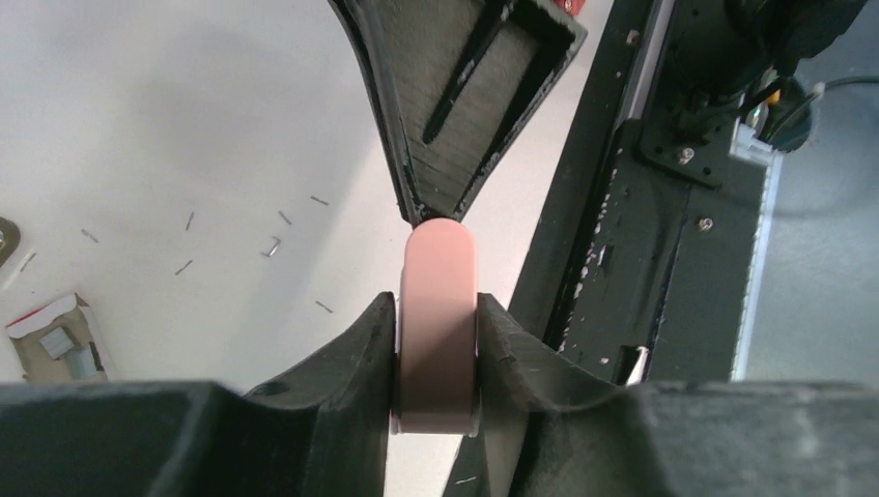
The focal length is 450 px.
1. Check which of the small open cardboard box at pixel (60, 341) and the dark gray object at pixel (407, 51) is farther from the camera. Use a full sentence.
From the camera's viewpoint, the farther of the small open cardboard box at pixel (60, 341) and the dark gray object at pixel (407, 51) is the small open cardboard box.
